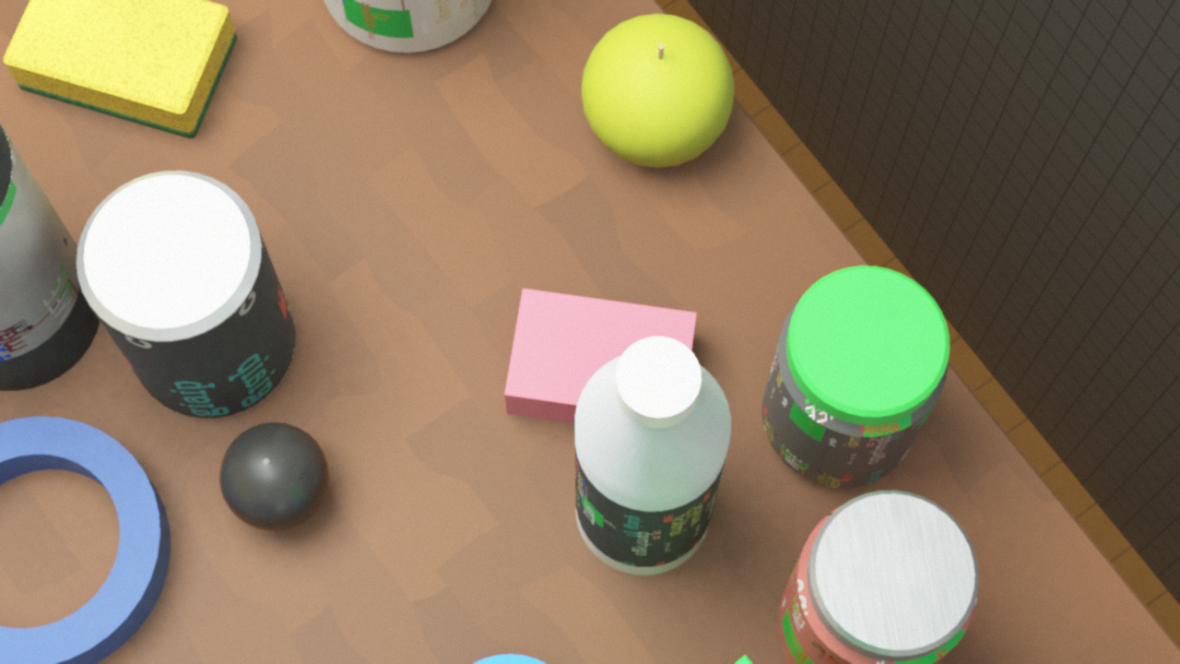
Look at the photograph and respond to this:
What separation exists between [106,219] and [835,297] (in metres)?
0.295

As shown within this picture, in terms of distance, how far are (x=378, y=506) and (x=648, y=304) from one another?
0.153 meters

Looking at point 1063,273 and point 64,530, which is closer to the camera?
point 64,530

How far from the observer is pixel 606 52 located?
2.870 feet

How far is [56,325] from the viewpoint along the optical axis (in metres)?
0.841

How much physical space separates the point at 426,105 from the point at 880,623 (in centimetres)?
34.5

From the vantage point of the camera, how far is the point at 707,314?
2.924 ft

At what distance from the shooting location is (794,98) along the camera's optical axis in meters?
1.810

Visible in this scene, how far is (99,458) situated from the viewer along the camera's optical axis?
0.842 metres

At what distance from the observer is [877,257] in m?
1.816

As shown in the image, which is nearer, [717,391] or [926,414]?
[717,391]

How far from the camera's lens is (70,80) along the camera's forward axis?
89.9cm

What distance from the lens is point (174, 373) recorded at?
0.811m

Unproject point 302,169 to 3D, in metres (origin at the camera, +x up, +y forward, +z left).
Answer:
(0.076, 0.915, 0.134)

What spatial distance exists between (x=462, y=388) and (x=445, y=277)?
2.15 inches

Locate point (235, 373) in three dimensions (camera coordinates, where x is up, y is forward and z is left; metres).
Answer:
(-0.018, 0.828, 0.150)

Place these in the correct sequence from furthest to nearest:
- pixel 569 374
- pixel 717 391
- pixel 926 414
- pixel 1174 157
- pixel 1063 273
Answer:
pixel 1063 273 → pixel 1174 157 → pixel 569 374 → pixel 926 414 → pixel 717 391

